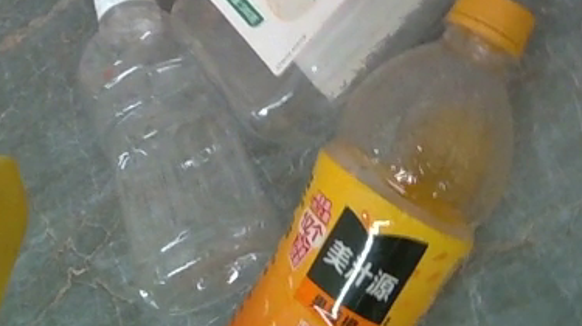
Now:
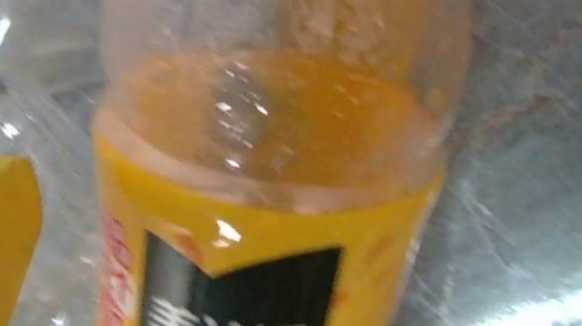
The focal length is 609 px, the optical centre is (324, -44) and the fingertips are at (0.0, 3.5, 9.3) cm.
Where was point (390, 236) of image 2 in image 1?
[446, 253]
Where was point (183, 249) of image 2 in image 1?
[362, 219]
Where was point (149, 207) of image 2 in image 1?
[353, 195]
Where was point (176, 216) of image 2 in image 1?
[365, 203]
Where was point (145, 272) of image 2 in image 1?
[335, 226]
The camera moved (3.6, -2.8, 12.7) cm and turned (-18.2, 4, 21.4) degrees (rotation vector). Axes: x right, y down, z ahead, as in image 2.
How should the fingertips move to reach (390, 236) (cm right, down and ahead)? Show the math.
Same point in image 1: (446, 253)
Lens distortion: small
With the camera's turn undone = (446, 253) rotated by (18.2, -4, -21.4) degrees = (451, -9)
Shift in y = -9 - 236 = -245 px
Pixels from centre = -9 - (-44) = 35 px
Depth = (focal length · move down - pixels from centre · move ahead) / shift = (609 · (-2.8) - 35 · 12.7) / (-245) = (-1705.2 - 444.5) / (-245) = -2149.7 / (-245) = 8.8 cm
Right of the camera = (x - centre x) · depth / focal length = (390 - 324) · 8.8 / 609 = 1.0 cm
Down from the camera = (y - centre y) · depth / focal length = (236 - (-44)) · 8.8 / 609 = 4.0 cm
From the fingertips = (right, down, depth) - fingertips = (1.0, 4.0, 8.8) - (0.0, 3.5, 9.3) = (1.0, 0.5, -0.5) cm
Would the fingertips close on that exact spot? yes
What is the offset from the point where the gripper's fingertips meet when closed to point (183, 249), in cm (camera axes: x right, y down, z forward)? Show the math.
Same point in image 1: (362, 219)
Lens distortion: small
With the camera's turn undone = (362, 219) rotated by (18.2, -4, -21.4) degrees = (371, -7)
Shift in y = -7 - 249 = -256 px
Pixels from centre = -7 - (-44) = 37 px
Depth = (focal length · move down - pixels from centre · move ahead) / shift = (609 · (-2.8) - 37 · 12.7) / (-256) = (-1705.2 - 469.9) / (-256) = -2175.1 / (-256) = 8.5 cm
Right of the camera = (x - centre x) · depth / focal length = (183 - 324) · 8.5 / 609 = -2.0 cm
Down from the camera = (y - centre y) · depth / focal length = (249 - (-44)) · 8.5 / 609 = 4.1 cm
From the fingertips = (right, down, depth) - fingertips = (-2.0, 4.1, 8.5) - (0.0, 3.5, 9.3) = (-2.0, 0.6, -0.8) cm
Would the fingertips close on that exact spot? maybe
